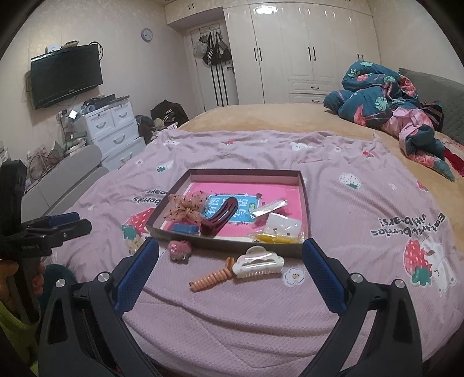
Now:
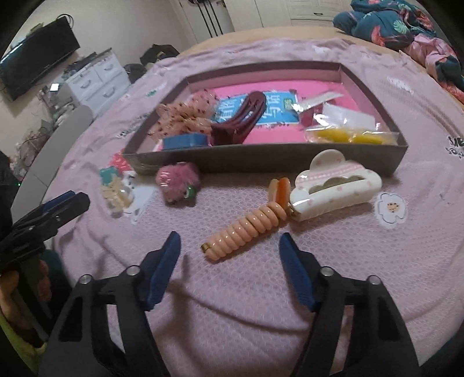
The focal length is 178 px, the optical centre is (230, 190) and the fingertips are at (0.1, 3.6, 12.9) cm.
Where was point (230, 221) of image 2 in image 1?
[205, 273]
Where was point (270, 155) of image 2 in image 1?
[228, 245]
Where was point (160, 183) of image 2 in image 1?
[170, 249]
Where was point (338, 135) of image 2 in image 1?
[265, 237]
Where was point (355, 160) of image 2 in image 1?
[272, 251]
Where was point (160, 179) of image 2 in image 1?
[170, 247]
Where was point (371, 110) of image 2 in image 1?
[305, 214]
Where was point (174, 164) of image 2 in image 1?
[179, 241]
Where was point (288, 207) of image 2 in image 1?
[231, 271]
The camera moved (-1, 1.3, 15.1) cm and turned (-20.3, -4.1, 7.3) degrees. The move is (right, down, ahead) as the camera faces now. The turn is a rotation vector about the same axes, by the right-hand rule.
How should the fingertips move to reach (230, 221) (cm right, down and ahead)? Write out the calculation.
Same point in image 1: (205, 273)
Lens distortion: too large to triangulate
Estimated depth ~ 14.0 cm
Right of the camera = (x - centre x) * depth / focal length = (230 - 230) * 14.0 / 178 = 0.0 cm
Down from the camera = (y - centre y) * depth / focal length = (221 - 190) * 14.0 / 178 = 2.4 cm
Offset = (right, down, depth) - fingertips = (0.0, 2.4, 14.0) - (0.1, 3.6, 12.9) = (-0.1, -1.2, 1.1) cm
If I closed now, would that point be between the fingertips? maybe
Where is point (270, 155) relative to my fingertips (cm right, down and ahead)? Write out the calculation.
Same point in image 1: (228, 245)
Lens distortion: small
Without the rotation = (228, 245) rotated by (20.3, 4.1, -7.3) degrees = (243, 179)
Disparity in x = 243 - 270 = -27 px
Pixels from centre = 243 - 230 = 13 px
Depth = (focal length * move right - pixels from centre * move ahead) / disparity = (178 * (-1) - 13 * 15.1) / (-27) = (-178 - 196.3) / (-27) = -374.3 / (-27) = 13.9 cm
Right of the camera = (x - centre x) * depth / focal length = (270 - 230) * 13.9 / 178 = 3.1 cm
Down from the camera = (y - centre y) * depth / focal length = (155 - 190) * 13.9 / 178 = -2.7 cm
Offset = (right, down, depth) - fingertips = (3.1, -2.7, 13.9) - (0.1, 3.6, 12.9) = (3.0, -6.3, 1.0) cm
If I closed now, would that point be between the fingertips? no
